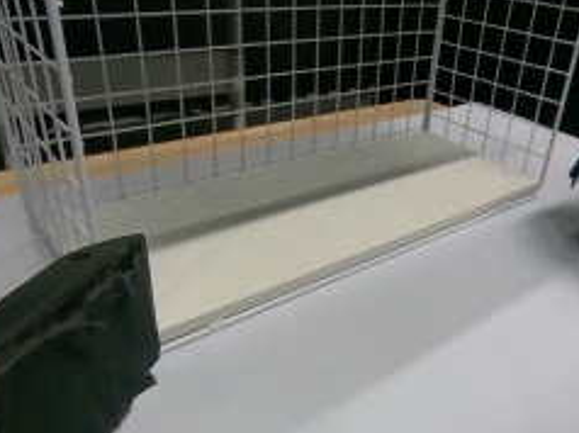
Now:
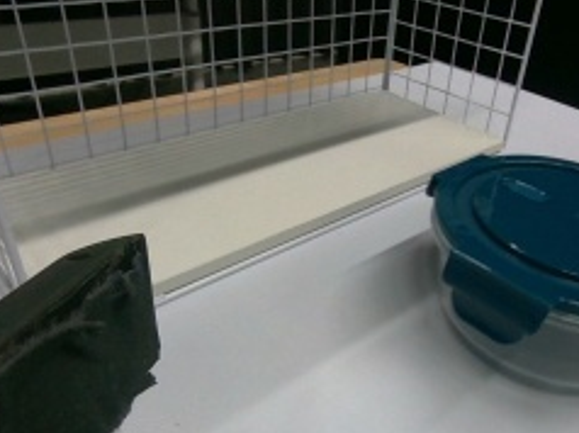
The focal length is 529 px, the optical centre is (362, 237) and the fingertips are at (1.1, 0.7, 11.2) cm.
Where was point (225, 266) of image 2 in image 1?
[277, 295]
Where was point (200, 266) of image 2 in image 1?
[255, 294]
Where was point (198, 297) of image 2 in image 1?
[253, 323]
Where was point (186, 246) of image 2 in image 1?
[241, 276]
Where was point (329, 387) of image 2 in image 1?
[382, 408]
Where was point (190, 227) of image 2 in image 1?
[245, 258]
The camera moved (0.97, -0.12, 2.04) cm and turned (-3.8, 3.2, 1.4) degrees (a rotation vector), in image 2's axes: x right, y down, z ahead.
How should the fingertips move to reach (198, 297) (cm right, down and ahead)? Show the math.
In image 1: (253, 323)
Lens distortion: small
With the camera's turn undone = (253, 323) rotated by (3.8, -3.2, -1.4) degrees = (225, 291)
Parallax in x = 225 - 198 = 27 px
Pixels from centre = 225 - 362 = -137 px
Depth = (focal length · move right - pixels from centre · move ahead) / parallax = (529 · 0.97 - (-137) · 2.04) / 27 = (513.13 - (-279.48)) / 27 = 792.61 / 27 = 29.4 cm
Right of the camera = (x - centre x) · depth / focal length = (198 - 362) · 29.4 / 529 = -9.1 cm
Down from the camera = (y - centre y) · depth / focal length = (297 - 237) · 29.4 / 529 = 3.3 cm
From the fingertips = (right, down, depth) - fingertips = (-9.1, 3.3, 29.4) - (1.1, 0.7, 11.2) = (-10.2, 2.6, 18.2) cm
Between the fingers? no
